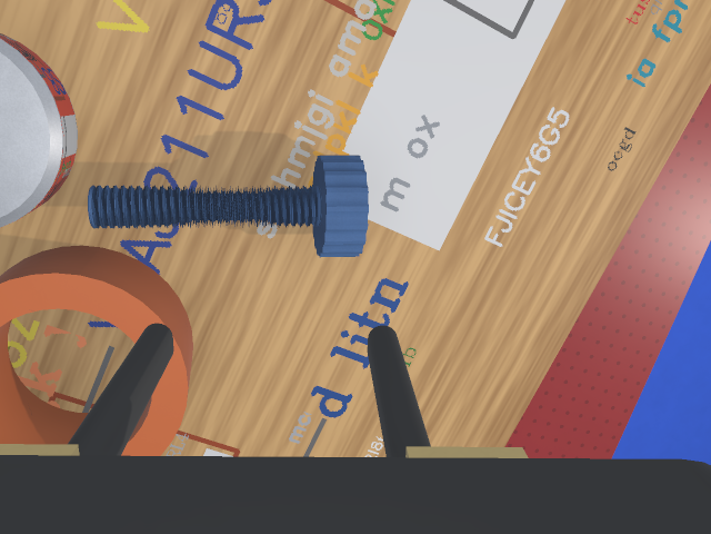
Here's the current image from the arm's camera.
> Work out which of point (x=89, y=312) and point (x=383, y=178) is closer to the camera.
That's point (x=89, y=312).
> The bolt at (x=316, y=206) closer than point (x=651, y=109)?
Yes
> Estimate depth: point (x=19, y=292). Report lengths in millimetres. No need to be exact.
That's 244mm.
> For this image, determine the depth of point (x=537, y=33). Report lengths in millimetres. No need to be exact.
Somewhere near 308mm.
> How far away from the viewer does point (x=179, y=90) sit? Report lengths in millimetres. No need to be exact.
Looks like 280mm.
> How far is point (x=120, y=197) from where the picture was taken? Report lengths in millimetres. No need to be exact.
I'd estimate 261mm.
